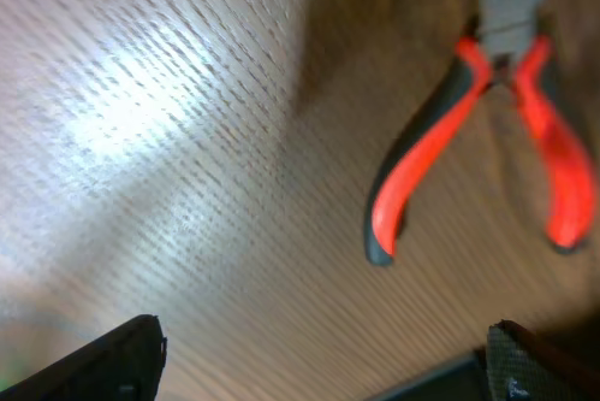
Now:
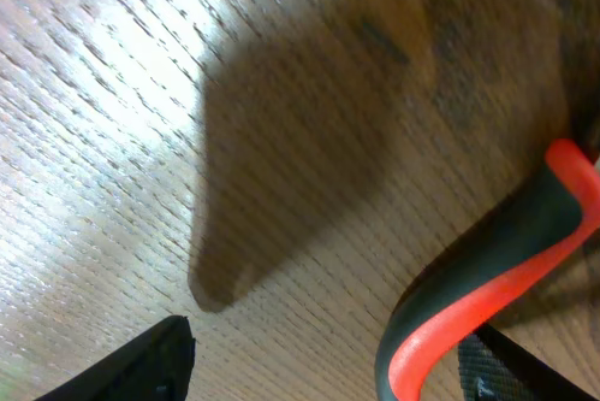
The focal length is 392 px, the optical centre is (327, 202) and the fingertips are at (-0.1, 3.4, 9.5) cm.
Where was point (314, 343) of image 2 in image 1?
[318, 219]
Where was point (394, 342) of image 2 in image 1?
[374, 202]
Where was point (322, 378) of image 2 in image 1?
[324, 257]
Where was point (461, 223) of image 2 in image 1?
[412, 106]
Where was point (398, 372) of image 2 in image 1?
[378, 223]
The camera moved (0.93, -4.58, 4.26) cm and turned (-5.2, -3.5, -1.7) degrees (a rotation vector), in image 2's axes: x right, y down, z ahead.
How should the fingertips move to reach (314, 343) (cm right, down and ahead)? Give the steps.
Same point in image 1: (318, 219)
Lens distortion: small
Corrected for the turn = (318, 219) rotated by (5.2, 3.5, 1.7) degrees = (342, 183)
Disparity in y = 183 - 343 = -160 px
Pixels from centre = 183 - 202 = -19 px
Depth = (focal length * move down - pixels from centre * move ahead) / disparity = (392 * (-4.58) - (-19) * 4.26) / (-160) = (-1795.36 - (-80.94)) / (-160) = -1714.42 / (-160) = 10.7 cm
Right of the camera = (x - centre x) * depth / focal length = (314 - 327) * 10.7 / 392 = -0.4 cm
Down from the camera = (y - centre y) * depth / focal length = (343 - 202) * 10.7 / 392 = 3.8 cm
Offset = (right, down, depth) - fingertips = (-0.4, 3.8, 10.7) - (-0.1, 3.4, 9.5) = (-0.3, 0.4, 1.2) cm
Between the fingers? maybe
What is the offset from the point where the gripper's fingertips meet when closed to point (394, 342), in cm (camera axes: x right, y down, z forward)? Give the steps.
Same point in image 1: (374, 202)
Lens distortion: small
Corrected for the turn = (374, 202) rotated by (5.2, 3.5, 1.7) degrees = (399, 168)
Disparity in y = 168 - 342 = -174 px
Pixels from centre = 168 - 202 = -34 px
Depth = (focal length * move down - pixels from centre * move ahead) / disparity = (392 * (-4.58) - (-34) * 4.26) / (-174) = (-1795.36 - (-144.84)) / (-174) = -1650.52 / (-174) = 9.5 cm
Right of the camera = (x - centre x) * depth / focal length = (394 - 327) * 9.5 / 392 = 1.6 cm
Down from the camera = (y - centre y) * depth / focal length = (342 - 202) * 9.5 / 392 = 3.4 cm
Offset = (right, down, depth) - fingertips = (1.6, 3.4, 9.5) - (-0.1, 3.4, 9.5) = (1.7, 0.0, 0.0) cm
Between the fingers? yes
